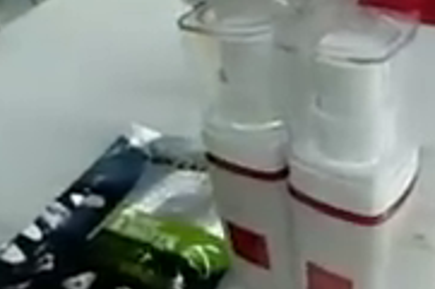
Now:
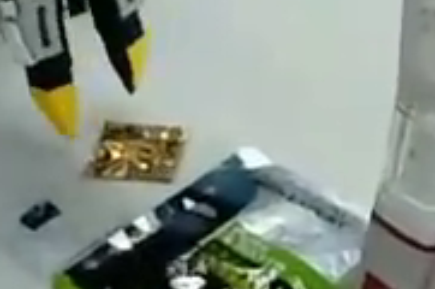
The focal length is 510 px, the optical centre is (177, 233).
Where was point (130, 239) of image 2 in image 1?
[22, 250]
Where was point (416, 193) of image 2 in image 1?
[241, 117]
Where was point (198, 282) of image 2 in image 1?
[90, 278]
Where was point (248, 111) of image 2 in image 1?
[142, 92]
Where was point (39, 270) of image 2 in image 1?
out of view
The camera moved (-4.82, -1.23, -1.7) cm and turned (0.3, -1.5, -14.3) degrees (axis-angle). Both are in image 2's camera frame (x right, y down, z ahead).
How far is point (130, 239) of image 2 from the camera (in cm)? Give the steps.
Same point in image 1: (22, 250)
Lens distortion: too large to triangulate
Depth ≈ 27.8 cm
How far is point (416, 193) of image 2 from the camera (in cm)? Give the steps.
Same point in image 1: (241, 117)
Lens distortion: too large to triangulate
Depth ≈ 14.6 cm
